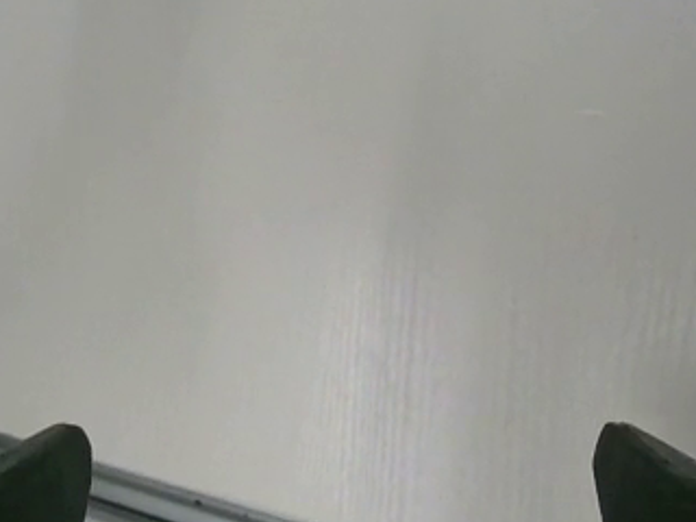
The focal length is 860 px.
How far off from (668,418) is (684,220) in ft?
0.22

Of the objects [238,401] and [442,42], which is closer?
[442,42]

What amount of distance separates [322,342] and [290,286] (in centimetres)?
2.9

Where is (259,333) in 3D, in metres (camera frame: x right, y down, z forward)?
(-0.039, 0.033, 0.378)

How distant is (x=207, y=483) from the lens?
1.280 feet

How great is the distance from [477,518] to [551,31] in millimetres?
182

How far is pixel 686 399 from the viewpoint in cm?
27.7

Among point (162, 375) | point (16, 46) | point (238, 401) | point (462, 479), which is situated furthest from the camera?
point (16, 46)

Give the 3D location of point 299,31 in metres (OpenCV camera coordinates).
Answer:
(-0.021, -0.098, 0.374)

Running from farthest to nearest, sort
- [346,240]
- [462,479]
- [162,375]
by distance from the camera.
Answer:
[162,375] → [346,240] → [462,479]

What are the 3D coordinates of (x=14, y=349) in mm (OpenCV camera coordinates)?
(-185, 49, 472)

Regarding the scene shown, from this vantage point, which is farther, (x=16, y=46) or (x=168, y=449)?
(x=16, y=46)

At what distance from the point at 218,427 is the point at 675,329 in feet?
0.68

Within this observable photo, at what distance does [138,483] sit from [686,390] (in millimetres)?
265

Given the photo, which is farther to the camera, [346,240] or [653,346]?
[346,240]

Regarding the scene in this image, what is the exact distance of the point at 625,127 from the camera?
295 mm

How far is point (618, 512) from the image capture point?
0.442ft

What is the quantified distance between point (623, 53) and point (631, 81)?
0.01 meters

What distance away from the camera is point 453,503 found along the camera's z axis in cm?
32.1

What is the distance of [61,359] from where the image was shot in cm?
44.9

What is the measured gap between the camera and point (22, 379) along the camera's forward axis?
0.47m

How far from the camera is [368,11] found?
35.6 centimetres

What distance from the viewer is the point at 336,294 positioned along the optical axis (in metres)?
0.36
